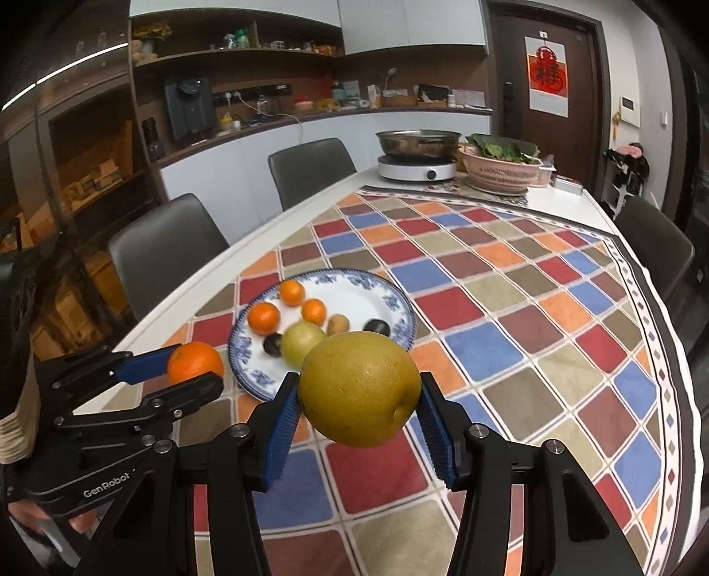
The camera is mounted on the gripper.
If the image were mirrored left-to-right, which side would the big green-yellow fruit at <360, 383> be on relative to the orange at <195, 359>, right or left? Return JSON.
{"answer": "left"}
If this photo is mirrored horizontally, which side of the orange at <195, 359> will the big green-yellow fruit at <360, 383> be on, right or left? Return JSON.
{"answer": "left"}
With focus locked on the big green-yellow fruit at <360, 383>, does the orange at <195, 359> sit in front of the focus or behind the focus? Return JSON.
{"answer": "behind the focus"}
